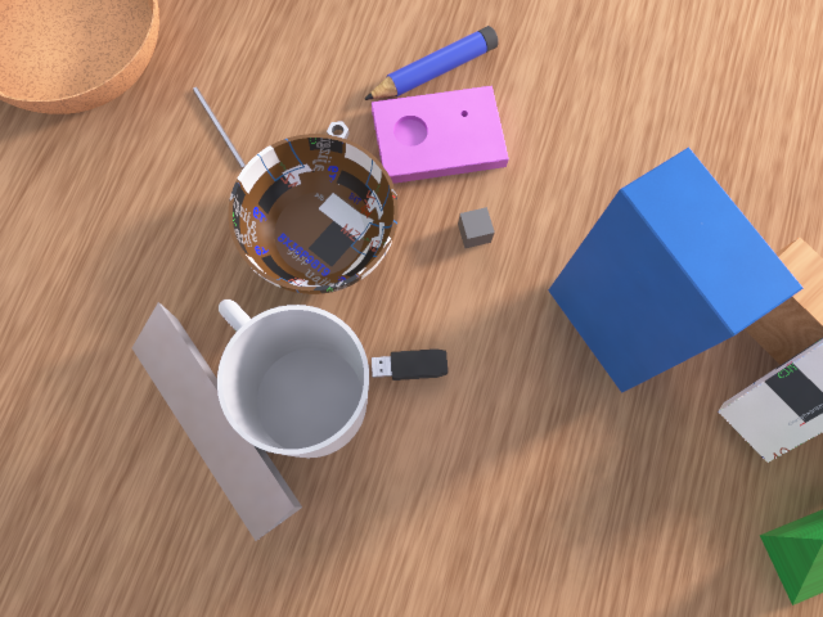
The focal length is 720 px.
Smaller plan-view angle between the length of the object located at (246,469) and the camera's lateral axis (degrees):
54
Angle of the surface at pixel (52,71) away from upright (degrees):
90
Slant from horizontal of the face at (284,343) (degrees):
87
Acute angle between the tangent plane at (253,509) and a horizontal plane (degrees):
49
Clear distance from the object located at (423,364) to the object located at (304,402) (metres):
0.006
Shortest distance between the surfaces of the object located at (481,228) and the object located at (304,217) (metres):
0.045
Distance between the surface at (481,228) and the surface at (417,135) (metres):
0.084
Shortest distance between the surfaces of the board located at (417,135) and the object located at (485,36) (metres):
0.004
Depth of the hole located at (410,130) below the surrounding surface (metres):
0.006
